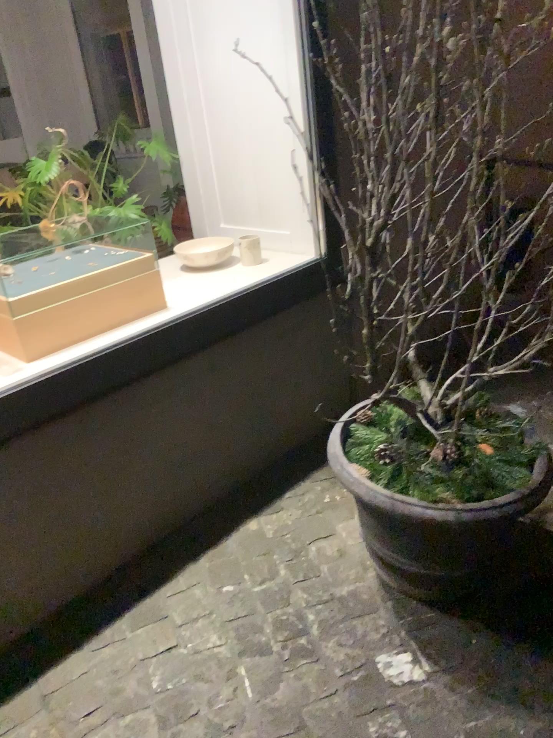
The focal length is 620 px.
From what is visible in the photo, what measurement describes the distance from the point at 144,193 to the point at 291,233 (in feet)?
3.01

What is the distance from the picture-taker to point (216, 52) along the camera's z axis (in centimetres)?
234

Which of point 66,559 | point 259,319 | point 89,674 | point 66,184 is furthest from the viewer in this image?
point 66,184

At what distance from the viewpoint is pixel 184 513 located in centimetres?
197

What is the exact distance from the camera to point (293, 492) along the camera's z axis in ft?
6.88

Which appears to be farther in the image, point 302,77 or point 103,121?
point 103,121

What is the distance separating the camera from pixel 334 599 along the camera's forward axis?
5.52 feet

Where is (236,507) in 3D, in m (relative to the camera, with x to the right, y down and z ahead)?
(-0.13, 0.49, 2.05)

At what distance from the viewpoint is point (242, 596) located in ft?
5.61

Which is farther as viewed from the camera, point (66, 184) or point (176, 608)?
point (66, 184)

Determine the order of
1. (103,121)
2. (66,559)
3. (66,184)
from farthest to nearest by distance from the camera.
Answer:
(66,184) > (103,121) > (66,559)

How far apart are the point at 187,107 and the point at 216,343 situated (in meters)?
1.20

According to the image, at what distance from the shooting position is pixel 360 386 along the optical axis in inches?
92.8

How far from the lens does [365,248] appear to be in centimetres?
167

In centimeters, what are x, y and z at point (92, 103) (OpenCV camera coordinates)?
(-64, -90, 215)

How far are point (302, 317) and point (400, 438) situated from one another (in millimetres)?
722

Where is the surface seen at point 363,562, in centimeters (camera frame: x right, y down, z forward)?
(26, 59, 179)

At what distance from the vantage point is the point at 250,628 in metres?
1.61

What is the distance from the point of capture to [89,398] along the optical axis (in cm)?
163

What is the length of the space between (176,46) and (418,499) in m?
2.04

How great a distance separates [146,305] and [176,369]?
9.9 inches

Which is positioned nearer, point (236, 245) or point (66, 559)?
point (66, 559)

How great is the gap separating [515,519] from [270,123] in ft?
5.30
